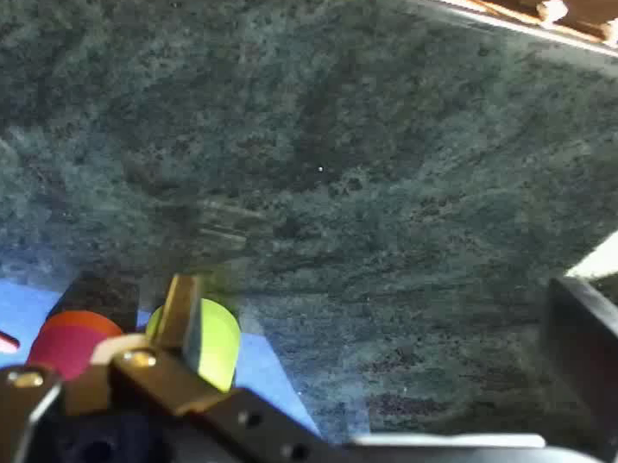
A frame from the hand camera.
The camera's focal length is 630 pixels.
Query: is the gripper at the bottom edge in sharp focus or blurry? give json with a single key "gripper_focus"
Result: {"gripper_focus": "blurry"}
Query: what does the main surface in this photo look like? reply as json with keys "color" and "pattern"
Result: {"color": "dark grey-green", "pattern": "mottled and streaky, like stone"}
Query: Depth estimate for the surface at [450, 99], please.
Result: 16.6 inches
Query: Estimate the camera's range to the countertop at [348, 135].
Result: 16.9 inches
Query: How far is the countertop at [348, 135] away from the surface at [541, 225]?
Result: 6.3 inches
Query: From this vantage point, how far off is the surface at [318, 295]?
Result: 19.4 inches
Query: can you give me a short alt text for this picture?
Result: gripper near colorful rounded objects on a dark surface
